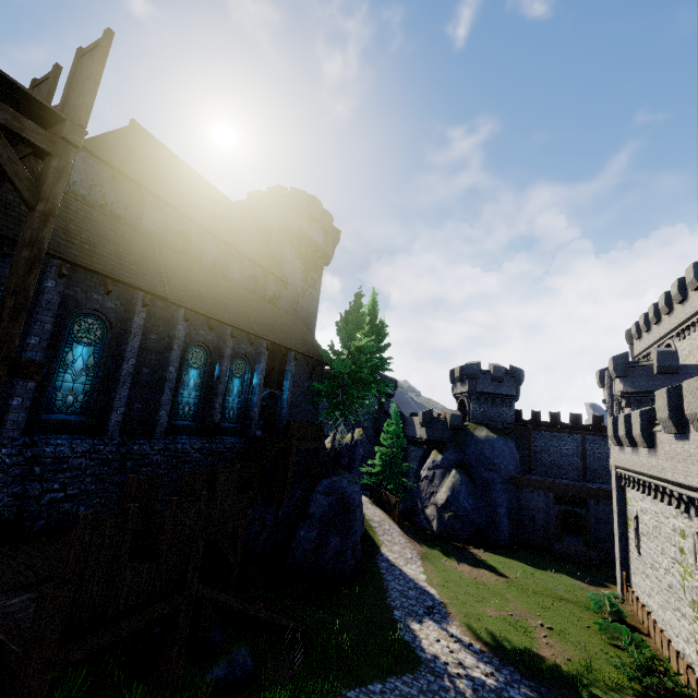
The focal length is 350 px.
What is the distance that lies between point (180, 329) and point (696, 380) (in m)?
20.0

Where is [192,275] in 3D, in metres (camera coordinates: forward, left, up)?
(18.17, 8.15, 3.83)

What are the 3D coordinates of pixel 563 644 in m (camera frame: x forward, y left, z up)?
(17.00, -10.44, -14.37)

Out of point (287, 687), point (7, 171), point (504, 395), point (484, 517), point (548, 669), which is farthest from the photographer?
point (504, 395)

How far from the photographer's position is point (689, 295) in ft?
91.0

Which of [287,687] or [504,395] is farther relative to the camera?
[504,395]

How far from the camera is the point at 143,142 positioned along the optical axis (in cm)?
2014

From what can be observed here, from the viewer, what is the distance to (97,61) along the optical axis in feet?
21.7

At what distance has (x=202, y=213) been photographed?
2162 centimetres

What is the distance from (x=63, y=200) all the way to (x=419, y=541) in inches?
1240

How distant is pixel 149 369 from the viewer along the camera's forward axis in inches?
596

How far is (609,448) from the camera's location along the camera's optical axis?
3659cm

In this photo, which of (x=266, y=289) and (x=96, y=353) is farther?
(x=266, y=289)

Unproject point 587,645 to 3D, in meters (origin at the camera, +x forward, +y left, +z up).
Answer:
(17.12, -11.69, -14.53)

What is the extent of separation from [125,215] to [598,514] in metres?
41.0

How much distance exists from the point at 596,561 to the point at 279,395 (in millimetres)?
28984

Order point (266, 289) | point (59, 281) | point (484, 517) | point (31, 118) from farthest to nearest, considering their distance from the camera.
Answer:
point (484, 517)
point (266, 289)
point (59, 281)
point (31, 118)

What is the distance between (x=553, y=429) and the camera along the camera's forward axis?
39.0 metres

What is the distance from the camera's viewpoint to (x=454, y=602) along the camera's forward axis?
20.0 m

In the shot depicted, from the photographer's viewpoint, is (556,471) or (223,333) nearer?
(223,333)

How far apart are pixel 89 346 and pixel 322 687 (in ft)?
47.8

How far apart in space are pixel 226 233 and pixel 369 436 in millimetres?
37543

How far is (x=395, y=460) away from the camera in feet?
124
